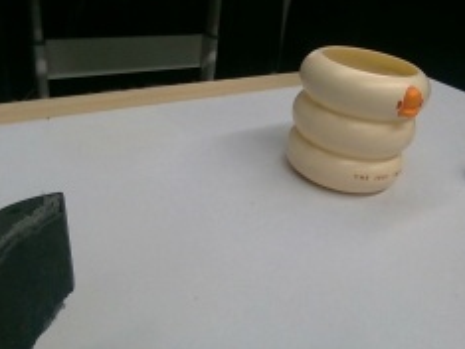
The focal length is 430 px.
Operator: Please work out how wide the ringed cup at (357,119) is. [cm]
Robot: I'd say 9.6 cm.
